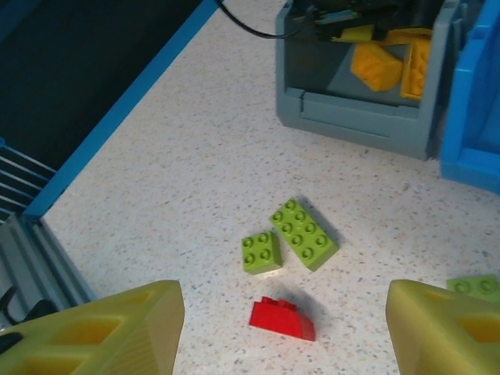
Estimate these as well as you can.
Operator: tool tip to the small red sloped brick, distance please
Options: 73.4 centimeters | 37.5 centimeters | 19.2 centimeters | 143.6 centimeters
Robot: 19.2 centimeters
